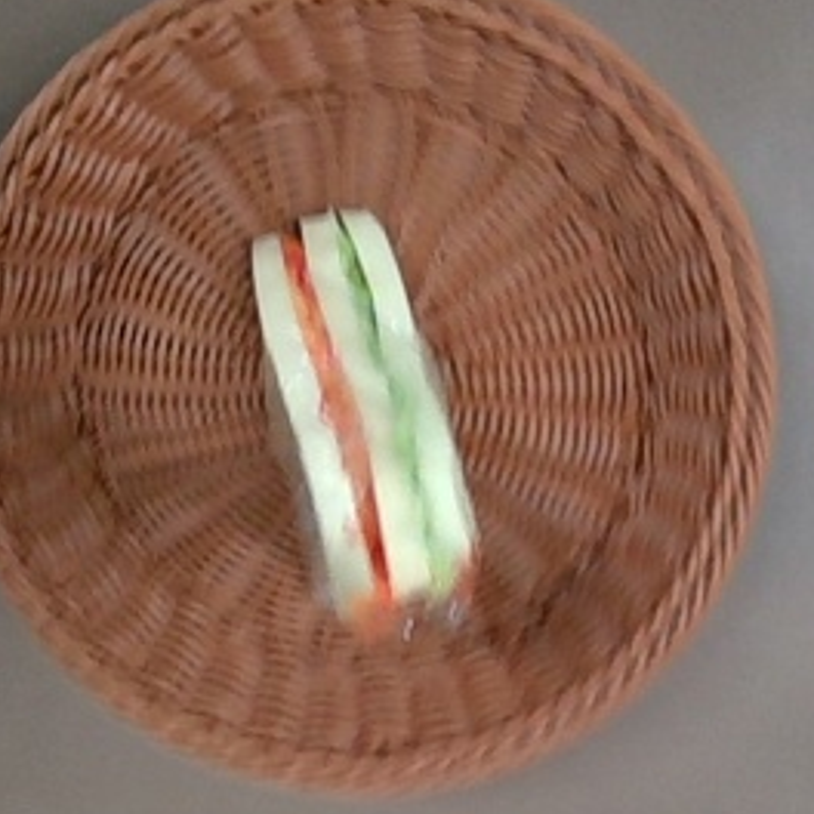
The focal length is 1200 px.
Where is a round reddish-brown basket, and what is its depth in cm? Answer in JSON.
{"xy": [118, 584], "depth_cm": 46.3}
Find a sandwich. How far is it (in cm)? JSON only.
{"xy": [365, 420], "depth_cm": 37.6}
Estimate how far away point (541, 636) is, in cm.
46.8
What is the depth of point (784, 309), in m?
0.458
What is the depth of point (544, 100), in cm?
40.8
